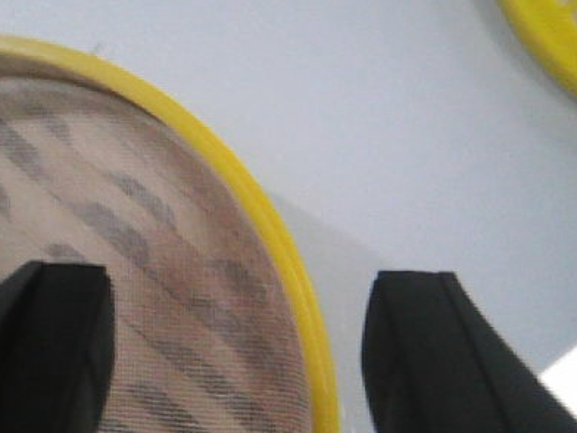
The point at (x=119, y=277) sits 25.9 centimeters from the camera.
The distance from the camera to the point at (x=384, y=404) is 10.4 centimeters.
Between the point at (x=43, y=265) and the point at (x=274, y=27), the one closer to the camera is the point at (x=43, y=265).
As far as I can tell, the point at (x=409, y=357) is 9.5 centimeters from the camera.
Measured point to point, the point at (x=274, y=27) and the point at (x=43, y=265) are 23.8 centimeters apart.
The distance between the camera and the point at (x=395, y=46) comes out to 32.4 centimeters.
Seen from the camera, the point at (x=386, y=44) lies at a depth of 32.4 centimeters.
